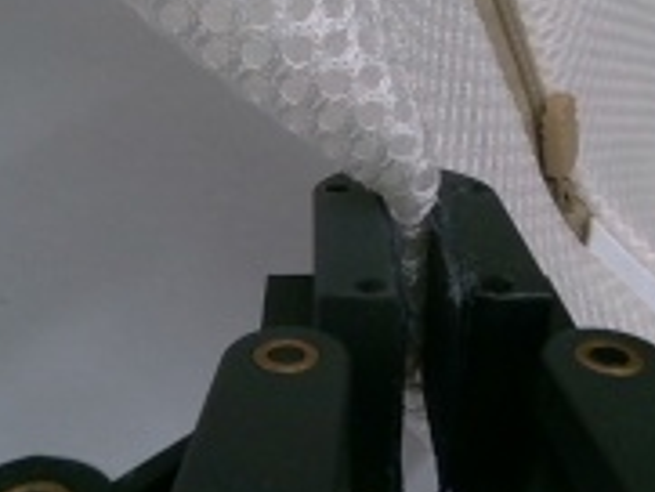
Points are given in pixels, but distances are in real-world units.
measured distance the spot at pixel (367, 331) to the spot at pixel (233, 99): 13 cm
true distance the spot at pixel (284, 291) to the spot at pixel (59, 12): 13 cm
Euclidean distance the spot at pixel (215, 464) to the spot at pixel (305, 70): 5 cm
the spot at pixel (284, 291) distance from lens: 10 cm
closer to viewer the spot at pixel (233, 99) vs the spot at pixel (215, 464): the spot at pixel (215, 464)
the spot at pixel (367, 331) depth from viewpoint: 8 cm
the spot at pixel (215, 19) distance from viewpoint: 9 cm
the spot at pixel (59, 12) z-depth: 19 cm
